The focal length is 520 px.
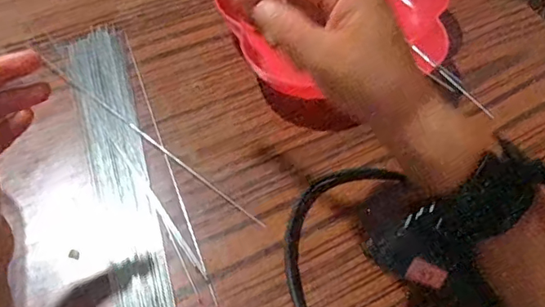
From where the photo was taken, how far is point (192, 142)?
0.41 metres

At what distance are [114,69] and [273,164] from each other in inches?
6.88

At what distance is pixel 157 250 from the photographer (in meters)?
0.35

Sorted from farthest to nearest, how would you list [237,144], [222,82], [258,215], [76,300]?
[222,82] > [237,144] > [258,215] > [76,300]

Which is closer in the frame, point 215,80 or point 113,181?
point 113,181

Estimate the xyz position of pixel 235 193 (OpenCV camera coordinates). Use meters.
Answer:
(-0.026, 0.029, 0.374)

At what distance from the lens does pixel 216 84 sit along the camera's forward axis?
447mm

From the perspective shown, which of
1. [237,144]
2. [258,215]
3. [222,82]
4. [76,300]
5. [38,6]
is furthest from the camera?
[38,6]

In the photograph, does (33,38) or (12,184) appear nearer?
(12,184)

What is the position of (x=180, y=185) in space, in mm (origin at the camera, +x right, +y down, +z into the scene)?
(-66, 23, 379)

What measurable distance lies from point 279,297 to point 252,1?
0.18 meters

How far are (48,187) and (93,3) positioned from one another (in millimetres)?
221

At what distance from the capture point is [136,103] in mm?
431

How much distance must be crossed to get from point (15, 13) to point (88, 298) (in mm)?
320

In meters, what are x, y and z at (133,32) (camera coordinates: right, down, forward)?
(-0.130, -0.114, 0.486)

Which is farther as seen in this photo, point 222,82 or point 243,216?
point 222,82

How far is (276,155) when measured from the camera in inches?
15.16

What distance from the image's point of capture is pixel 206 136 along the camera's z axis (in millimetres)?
411

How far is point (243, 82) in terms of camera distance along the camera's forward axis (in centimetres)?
44.5

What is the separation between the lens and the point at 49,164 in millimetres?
392

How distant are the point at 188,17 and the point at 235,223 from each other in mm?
230

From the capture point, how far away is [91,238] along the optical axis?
0.35 metres
